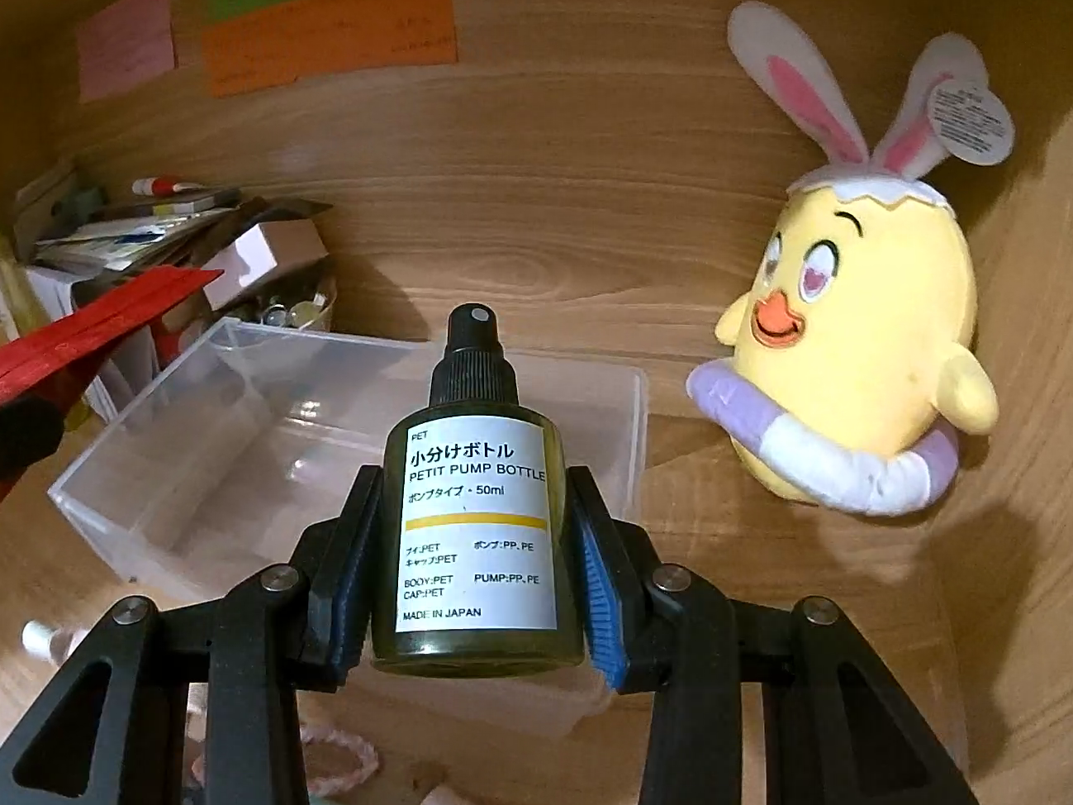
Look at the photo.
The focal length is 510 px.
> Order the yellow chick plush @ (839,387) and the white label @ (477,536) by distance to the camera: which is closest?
the white label
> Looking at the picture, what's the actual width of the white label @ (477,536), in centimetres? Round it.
3cm
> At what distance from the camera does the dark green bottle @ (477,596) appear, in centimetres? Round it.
8cm
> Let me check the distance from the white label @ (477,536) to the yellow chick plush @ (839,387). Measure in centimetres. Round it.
19cm
